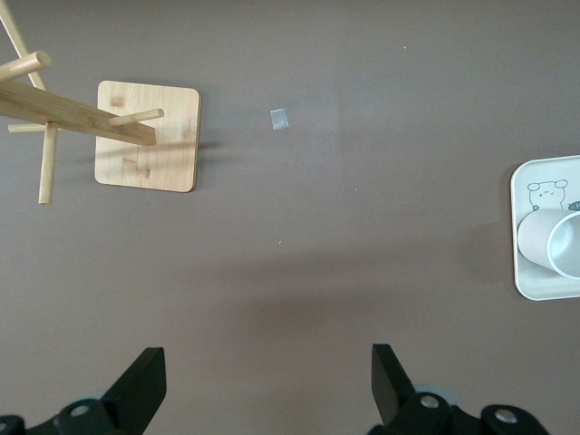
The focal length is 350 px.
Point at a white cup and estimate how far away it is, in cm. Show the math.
Position in the image: (548, 233)
Endpoints: (548, 209), (548, 267)
Span in pixels = 267 - 209 = 58 px
Actual span ≈ 8.7 cm
Distance from the camera = focal length * actual span / span in pixels = 350 * 8.7 / 58 = 52.5 cm
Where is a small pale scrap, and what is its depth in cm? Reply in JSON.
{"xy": [278, 117], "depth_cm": 54.7}
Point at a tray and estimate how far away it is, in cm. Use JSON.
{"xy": [546, 183], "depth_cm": 53.5}
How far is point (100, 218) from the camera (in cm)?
57.8
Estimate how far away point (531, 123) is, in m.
0.528
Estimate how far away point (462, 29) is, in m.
0.520
